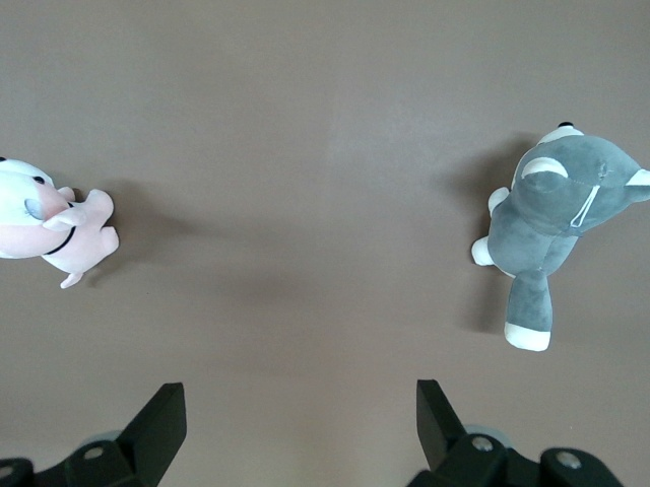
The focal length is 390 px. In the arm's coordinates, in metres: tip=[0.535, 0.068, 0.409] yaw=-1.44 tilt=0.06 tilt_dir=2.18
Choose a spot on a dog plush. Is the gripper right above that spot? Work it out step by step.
Dog plush: at (51, 223)
Where the gripper would land: (333, 244)
Gap right in the image ≈ -0.310 m
Gap up in the image ≈ 0.046 m
Image right, in the arm's axes = (cos(yaw), sin(yaw)) = (cos(-1.44), sin(-1.44)) = (0.130, -0.991)
Image up, in the arm's axes = (-sin(yaw), cos(yaw)) = (0.991, 0.130)
Move = gap right × image right + gap up × image up = -0.310 × (0.130, -0.991) + 0.046 × (0.991, 0.130) = (0.005, 0.313) m
Target = tip + move = (0.535, 0.068) + (0.005, 0.313) = (0.540, 0.381) m
Length of the move = √(0.005² + 0.313²) = 0.313 m
Lined up (within 0.02 m)? 0.313 ≥ 0.02, so no
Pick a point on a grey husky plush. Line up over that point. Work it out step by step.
Grey husky plush: at (554, 223)
Where the gripper would land: (333, 244)
Gap right in the image ≈ 0.248 m
Gap up in the image ≈ 0.042 m
Image right, in the arm's axes = (cos(yaw), sin(yaw)) = (cos(-1.44), sin(-1.44)) = (0.130, -0.991)
Image up, in the arm's axes = (-sin(yaw), cos(yaw)) = (0.991, 0.130)
Move = gap right × image right + gap up × image up = 0.248 × (0.130, -0.991) + 0.042 × (0.991, 0.130) = (0.074, -0.240) m
Target = tip + move = (0.535, 0.068) + (0.074, -0.240) = (0.609, -0.172) m
Length of the move = √(0.074² + (-0.240)²) = 0.251 m
Lined up already (within 0.02 m)? 0.251 ≥ 0.02, so no
